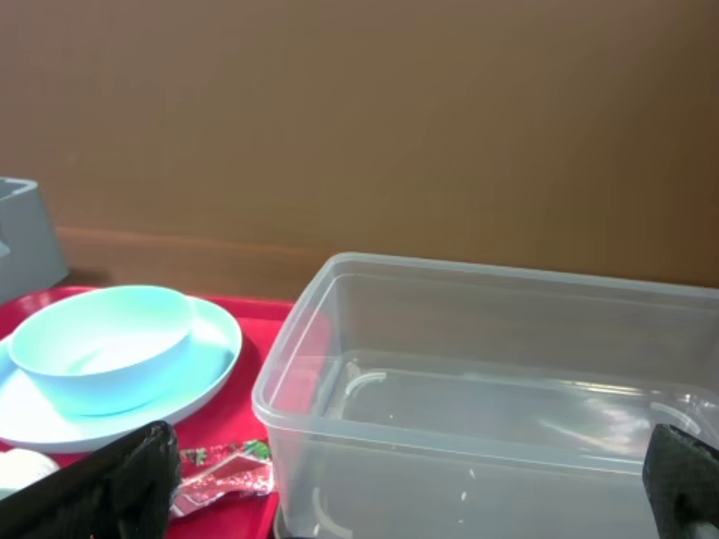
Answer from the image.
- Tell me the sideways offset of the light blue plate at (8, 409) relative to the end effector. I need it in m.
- left by 0.279 m
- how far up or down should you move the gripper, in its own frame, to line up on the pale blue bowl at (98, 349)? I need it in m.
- down by 0.156 m
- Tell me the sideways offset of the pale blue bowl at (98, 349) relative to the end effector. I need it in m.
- left by 0.261 m
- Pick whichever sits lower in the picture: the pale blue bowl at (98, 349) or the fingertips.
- the fingertips
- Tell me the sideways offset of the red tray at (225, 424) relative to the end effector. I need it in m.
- left by 0.132 m
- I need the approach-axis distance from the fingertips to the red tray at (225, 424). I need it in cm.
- 19.1 cm
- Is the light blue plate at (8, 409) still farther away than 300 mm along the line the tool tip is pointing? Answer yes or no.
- no
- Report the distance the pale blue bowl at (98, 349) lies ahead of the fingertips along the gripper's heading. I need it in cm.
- 26.1 cm
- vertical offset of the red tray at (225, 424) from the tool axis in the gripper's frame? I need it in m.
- down by 0.170 m
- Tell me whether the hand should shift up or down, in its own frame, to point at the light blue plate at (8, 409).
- down
